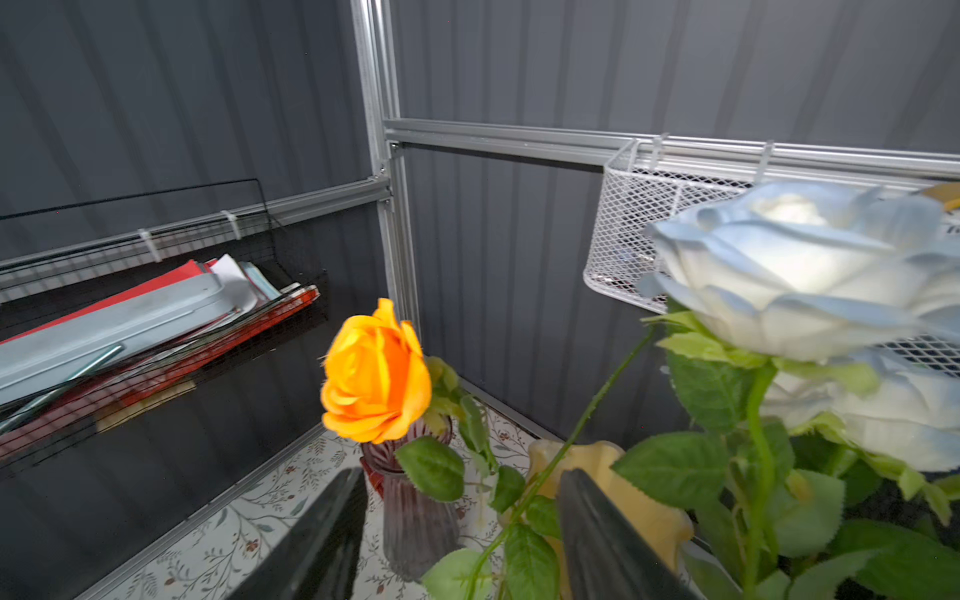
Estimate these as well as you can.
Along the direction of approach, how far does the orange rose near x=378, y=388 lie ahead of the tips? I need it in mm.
70 mm

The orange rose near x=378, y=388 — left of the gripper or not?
yes

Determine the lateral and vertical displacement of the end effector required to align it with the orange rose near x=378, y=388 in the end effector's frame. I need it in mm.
left 46 mm and down 29 mm

